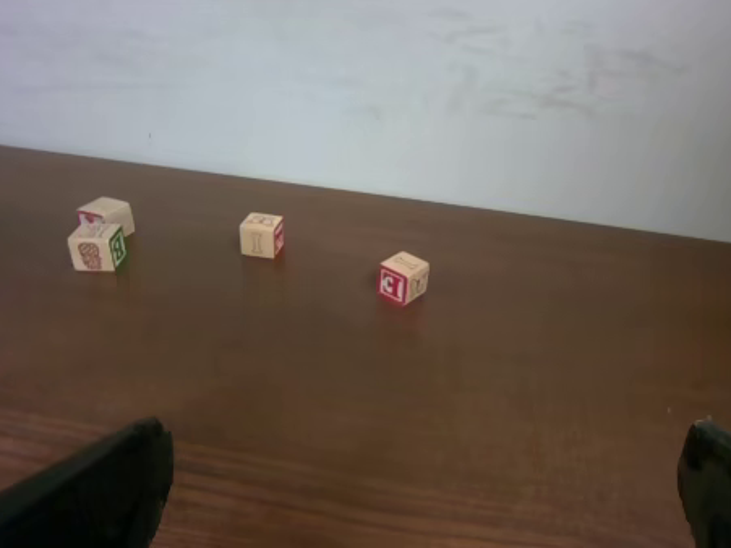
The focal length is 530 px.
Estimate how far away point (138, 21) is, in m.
0.563
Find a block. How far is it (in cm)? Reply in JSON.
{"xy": [98, 239], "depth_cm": 41.6}
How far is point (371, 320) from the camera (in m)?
0.417
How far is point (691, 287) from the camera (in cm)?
52.2
